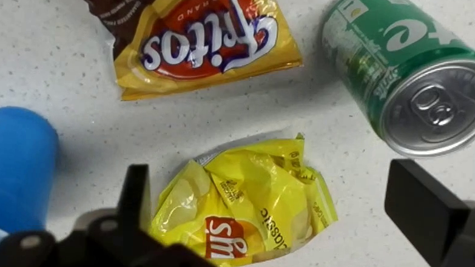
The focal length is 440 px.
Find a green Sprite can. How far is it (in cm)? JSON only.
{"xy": [400, 49], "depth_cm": 20.6}
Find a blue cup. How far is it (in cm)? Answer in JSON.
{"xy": [0, 171], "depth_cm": 24.8}
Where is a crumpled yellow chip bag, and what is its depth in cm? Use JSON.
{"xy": [248, 200], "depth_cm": 33.3}
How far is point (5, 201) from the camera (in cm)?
23.1
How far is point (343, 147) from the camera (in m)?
0.346
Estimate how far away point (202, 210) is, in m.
0.335
